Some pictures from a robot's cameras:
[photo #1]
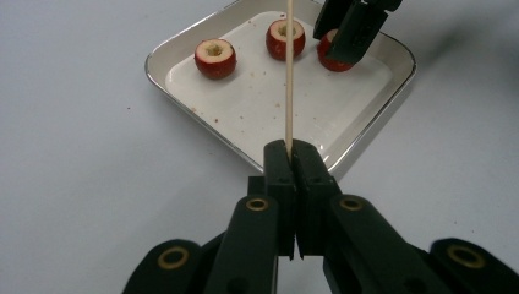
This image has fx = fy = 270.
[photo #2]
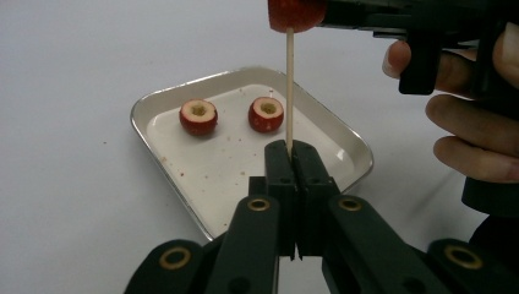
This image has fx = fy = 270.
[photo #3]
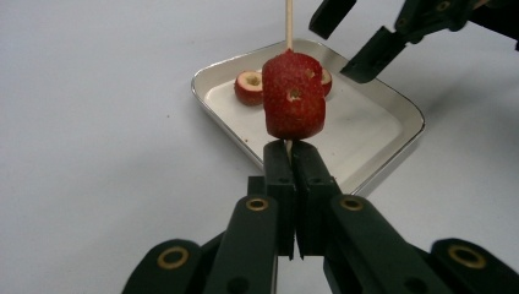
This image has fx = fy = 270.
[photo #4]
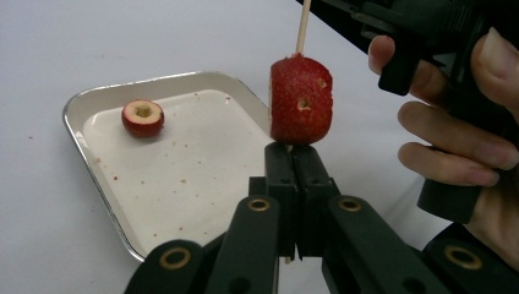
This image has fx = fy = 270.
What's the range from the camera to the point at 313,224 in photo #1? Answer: about 72 mm
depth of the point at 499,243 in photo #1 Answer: about 137 mm
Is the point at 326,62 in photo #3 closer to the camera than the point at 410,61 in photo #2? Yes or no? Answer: no
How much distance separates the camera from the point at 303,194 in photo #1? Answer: about 76 mm
